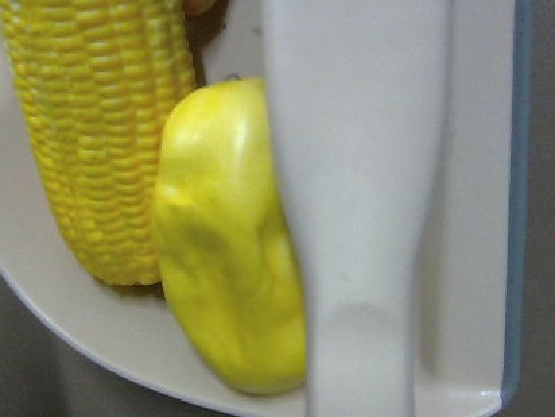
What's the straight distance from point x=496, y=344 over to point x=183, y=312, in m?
about 0.107 m
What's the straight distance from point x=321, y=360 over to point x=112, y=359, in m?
about 0.111 m
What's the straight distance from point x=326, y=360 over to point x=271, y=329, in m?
about 0.056 m
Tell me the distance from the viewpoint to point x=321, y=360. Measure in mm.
about 122 mm
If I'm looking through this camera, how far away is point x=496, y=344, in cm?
about 21.1 cm
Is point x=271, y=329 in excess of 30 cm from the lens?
nope
